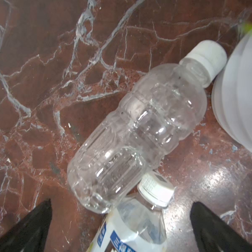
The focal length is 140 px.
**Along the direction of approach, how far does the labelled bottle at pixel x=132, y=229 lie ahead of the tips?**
0.012 m

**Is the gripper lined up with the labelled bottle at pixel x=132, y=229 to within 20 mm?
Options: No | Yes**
No

